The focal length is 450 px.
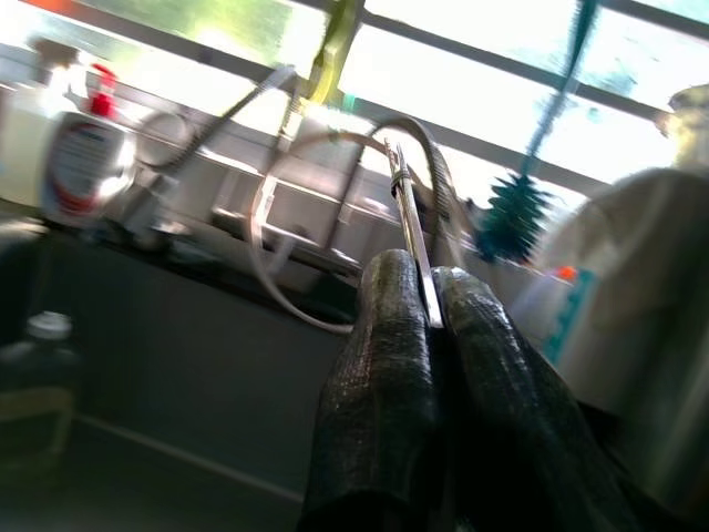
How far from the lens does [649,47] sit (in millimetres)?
517

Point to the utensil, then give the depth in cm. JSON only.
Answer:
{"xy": [407, 212], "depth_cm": 11.8}

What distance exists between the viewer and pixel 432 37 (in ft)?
1.772

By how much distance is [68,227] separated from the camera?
518 mm

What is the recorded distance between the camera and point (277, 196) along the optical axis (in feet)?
1.798

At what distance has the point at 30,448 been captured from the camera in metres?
0.446

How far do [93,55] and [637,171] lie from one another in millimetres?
664

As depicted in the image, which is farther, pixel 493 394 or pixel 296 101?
pixel 296 101

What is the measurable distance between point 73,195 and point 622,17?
674 mm

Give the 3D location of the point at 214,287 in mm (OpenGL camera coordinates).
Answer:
(-164, -31, -521)

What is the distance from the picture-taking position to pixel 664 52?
1.700ft

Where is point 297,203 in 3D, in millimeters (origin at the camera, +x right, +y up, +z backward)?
(-69, 71, -548)

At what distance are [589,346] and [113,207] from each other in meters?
0.550

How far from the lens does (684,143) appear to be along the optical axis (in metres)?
0.453

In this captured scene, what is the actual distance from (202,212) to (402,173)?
0.460 m

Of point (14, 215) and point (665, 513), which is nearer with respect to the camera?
point (665, 513)

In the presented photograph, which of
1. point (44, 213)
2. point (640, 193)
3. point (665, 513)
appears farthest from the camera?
point (44, 213)

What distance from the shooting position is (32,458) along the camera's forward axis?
450 mm
